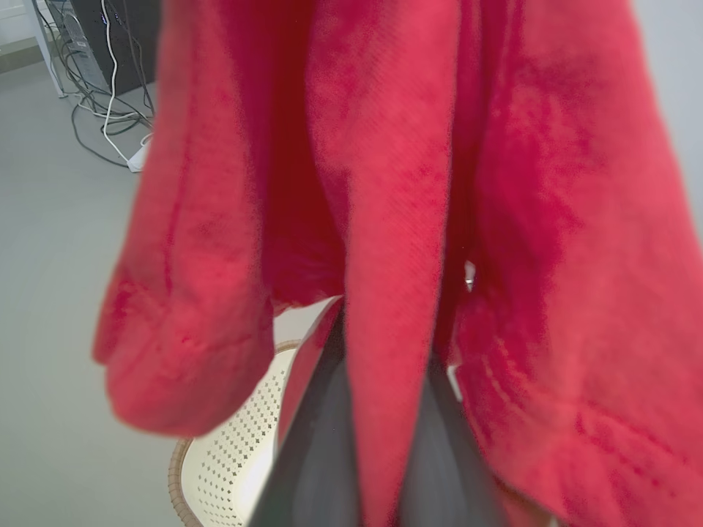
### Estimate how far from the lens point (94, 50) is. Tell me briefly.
133.9cm from the camera.

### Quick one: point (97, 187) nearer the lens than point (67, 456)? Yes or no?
No.

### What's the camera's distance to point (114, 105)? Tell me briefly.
Point (114, 105) sits about 145.5cm away.

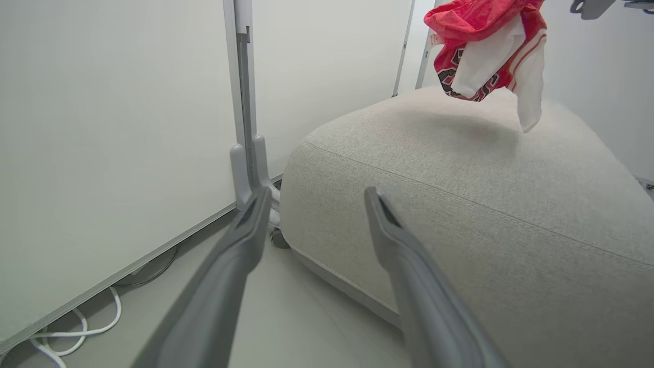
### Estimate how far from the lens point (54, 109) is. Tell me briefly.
31.4cm from the camera.

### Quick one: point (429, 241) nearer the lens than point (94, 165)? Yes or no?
Yes.

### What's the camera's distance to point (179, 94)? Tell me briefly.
Point (179, 94) sits about 45.3cm away.

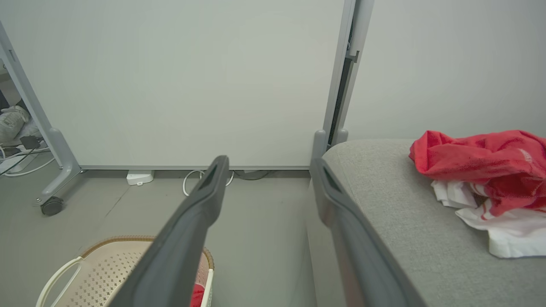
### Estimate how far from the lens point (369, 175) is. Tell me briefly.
35.3cm from the camera.

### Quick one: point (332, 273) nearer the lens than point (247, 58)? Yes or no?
Yes.

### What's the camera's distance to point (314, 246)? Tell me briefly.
Point (314, 246) sits about 43.2cm away.

